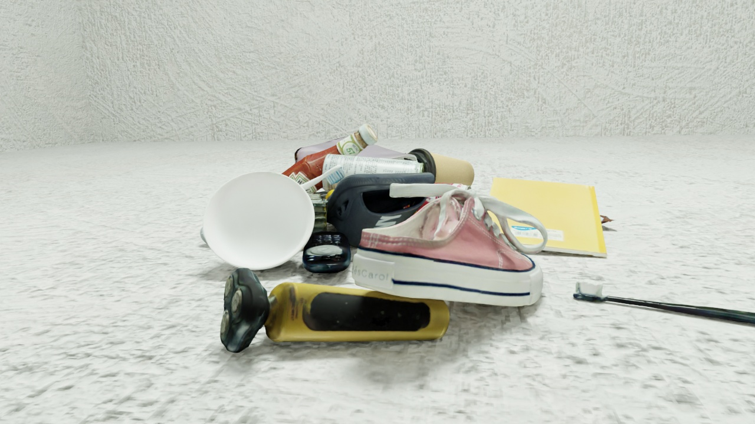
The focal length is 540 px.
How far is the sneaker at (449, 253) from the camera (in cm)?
44.3
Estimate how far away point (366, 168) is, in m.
0.78
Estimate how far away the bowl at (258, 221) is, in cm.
60.7
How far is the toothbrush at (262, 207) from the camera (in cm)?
65.7
